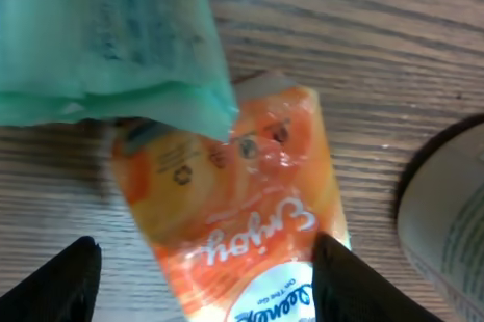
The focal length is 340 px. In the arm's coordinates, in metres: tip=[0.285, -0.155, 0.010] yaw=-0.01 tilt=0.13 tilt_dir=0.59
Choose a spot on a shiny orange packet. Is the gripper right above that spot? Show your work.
Shiny orange packet: at (231, 219)
Going straight down, the gripper lands at: (198, 255)
Gap right in the image ~ 0.006 m
Gap up in the image ~ 0.020 m
Image right, in the arm's axes = (cos(yaw), sin(yaw)) = (cos(-0.01), sin(-0.01)) = (1.000, -0.010)
Image up, in the arm's axes = (-sin(yaw), cos(yaw)) = (0.010, 1.000)
Move = gap right * image right + gap up * image up = 0.006 * (1.000, -0.010) + 0.020 * (0.010, 1.000) = (0.006, 0.020) m
Target = tip + move = (0.285, -0.155) + (0.006, 0.020) = (0.291, -0.135) m
Distance to move = sqrt(0.006**2 + 0.020**2) = 0.021 m
Lined up (within 0.02 m)? 0.021 >= 0.02, so no
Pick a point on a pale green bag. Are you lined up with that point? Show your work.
Pale green bag: at (46, 32)
Going straight down, the gripper lands at: (198, 255)
Gap right in the image ~ -0.031 m
Gap up in the image ~ 0.062 m
Image right, in the arm's axes = (cos(yaw), sin(yaw)) = (cos(-0.01), sin(-0.01)) = (1.000, -0.010)
Image up, in the arm's axes = (-sin(yaw), cos(yaw)) = (0.010, 1.000)
Move = gap right * image right + gap up * image up = -0.031 * (1.000, -0.010) + 0.062 * (0.010, 1.000) = (-0.030, 0.062) m
Target = tip + move = (0.285, -0.155) + (-0.030, 0.062) = (0.255, -0.093) m
Distance to move = sqrt((-0.030)**2 + 0.062**2) = 0.069 m
Lined up (within 0.02 m)? 0.069 >= 0.02, so no
